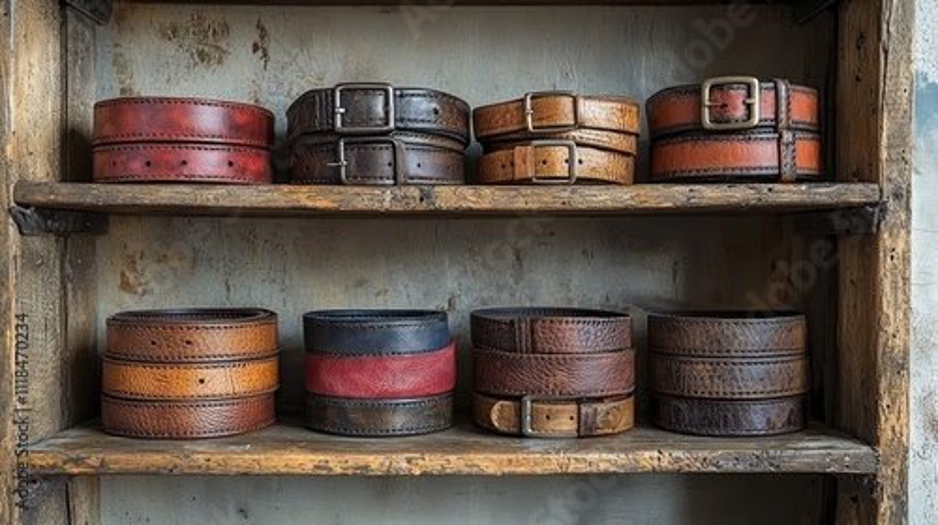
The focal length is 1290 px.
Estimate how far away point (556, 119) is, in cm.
86.8
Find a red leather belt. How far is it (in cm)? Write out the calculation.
Position in the image: (181, 122)
Opposite edges: (94, 119), (272, 124)
Size in pixels = sqrt((272 - 94)^2 + (124 - 119)^2) = 178 px
True size: about 12.1 cm
Distance = focal length * true size / size in pixels = 1290 * 12.1 / 178 = 87.7 cm
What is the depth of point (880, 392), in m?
0.86
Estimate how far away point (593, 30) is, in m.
1.00
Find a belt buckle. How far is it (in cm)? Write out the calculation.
Position in the image: (368, 141)
Opposite edges: (327, 164), (402, 156)
Size in pixels = sqrt((402 - 327)^2 + (164 - 156)^2) = 75 px
True size: about 5.1 cm
Distance = focal length * true size / size in pixels = 1290 * 5.1 / 75 = 87.7 cm
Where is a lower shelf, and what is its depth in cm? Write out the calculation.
Position in the image: (454, 454)
Opposite edges: (34, 454), (875, 454)
Size in pixels = 875 - 34 = 841 px
True size: about 55.8 cm
Distance = focal length * true size / size in pixels = 1290 * 55.8 / 841 = 85.6 cm
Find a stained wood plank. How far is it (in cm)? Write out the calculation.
Position in the image: (436, 197)
Opposite edges: (15, 197), (878, 197)
Size in pixels = 878 - 15 = 863 px
True size: about 57.1 cm
Distance = focal length * true size / size in pixels = 1290 * 57.1 / 863 = 85.4 cm
